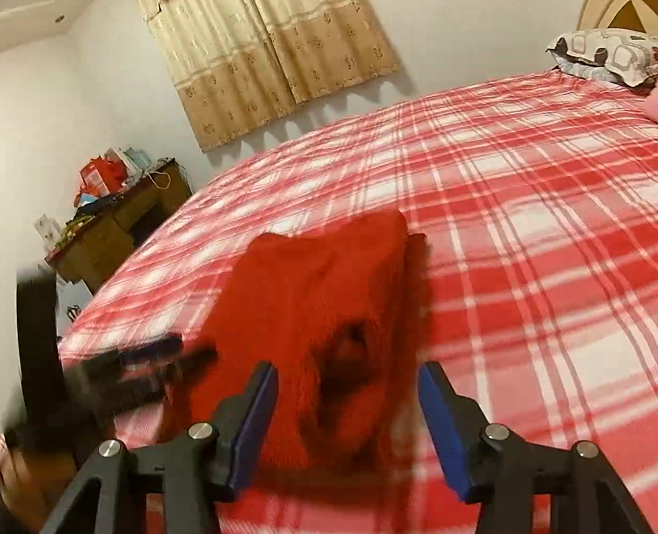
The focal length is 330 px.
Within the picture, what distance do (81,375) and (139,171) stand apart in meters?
2.41

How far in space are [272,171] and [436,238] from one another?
672mm

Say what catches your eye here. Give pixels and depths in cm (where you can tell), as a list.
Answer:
- wooden side table (116,233): 167.6 cm
- red garment (311,306)

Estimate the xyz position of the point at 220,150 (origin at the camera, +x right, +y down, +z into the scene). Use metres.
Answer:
(-0.802, -0.858, 2.183)

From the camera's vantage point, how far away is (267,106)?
1.89 metres

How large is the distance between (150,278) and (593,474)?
705 millimetres

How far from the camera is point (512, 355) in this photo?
6.77 inches

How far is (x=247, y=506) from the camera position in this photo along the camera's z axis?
0.15 metres

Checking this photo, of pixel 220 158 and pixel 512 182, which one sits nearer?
pixel 512 182

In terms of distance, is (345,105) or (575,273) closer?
(575,273)

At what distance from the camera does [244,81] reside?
5.885ft

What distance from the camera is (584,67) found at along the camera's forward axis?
581 millimetres

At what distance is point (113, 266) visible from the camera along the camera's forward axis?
5.299 feet

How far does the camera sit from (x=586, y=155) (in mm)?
303

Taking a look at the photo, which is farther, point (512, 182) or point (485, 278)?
point (512, 182)

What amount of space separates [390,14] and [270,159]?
1.29 meters

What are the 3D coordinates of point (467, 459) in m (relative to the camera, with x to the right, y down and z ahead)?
(0.032, 0.045, 0.061)

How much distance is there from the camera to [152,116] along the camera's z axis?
2068 mm
